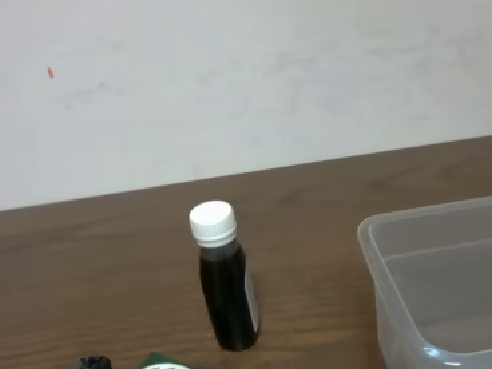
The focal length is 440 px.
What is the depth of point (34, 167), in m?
0.570
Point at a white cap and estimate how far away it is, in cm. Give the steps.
Location: (210, 215)
Opposite edges: (207, 201), (218, 244)
Span in pixels = √((218 − 207)² + (244 − 201)²) = 44 px
Physical span ≈ 3.2 cm
Depth = focal length × physical span ÷ span in pixels = 440 × 3.2 ÷ 44 = 32.0 cm
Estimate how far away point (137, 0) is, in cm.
49.9
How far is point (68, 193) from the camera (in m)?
0.596
